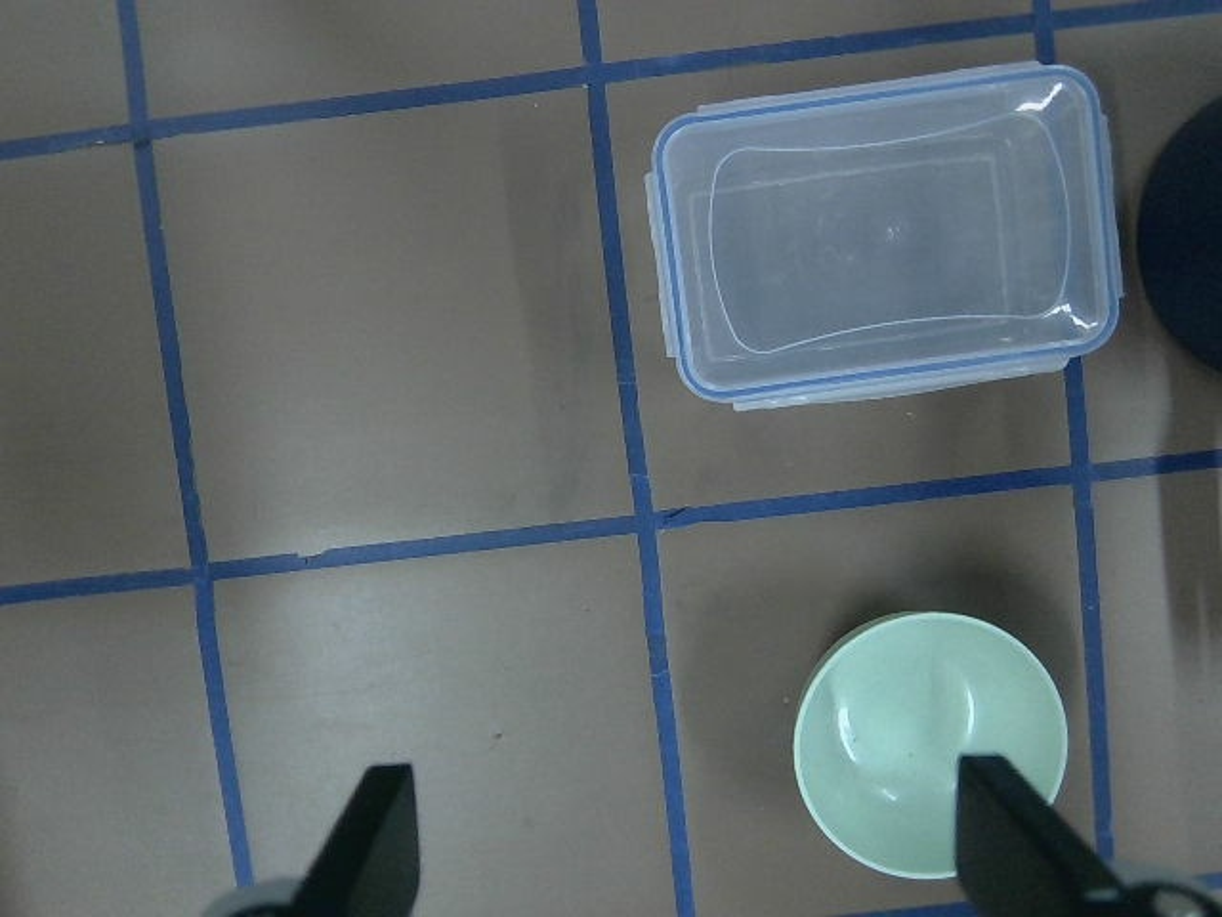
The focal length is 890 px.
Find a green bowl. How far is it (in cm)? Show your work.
Pixel: (923, 688)
Endpoints: (815, 820), (1031, 654)
Span in pixels = sqrt((1031 - 815)**2 + (820 - 654)**2) = 272 px
True span ~ 13.6 cm
Depth = focal length * true span / span in pixels = 890 * 13.6 / 272 = 44.5 cm
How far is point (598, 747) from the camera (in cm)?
49.4
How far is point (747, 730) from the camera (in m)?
0.49
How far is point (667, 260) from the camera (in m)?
0.40
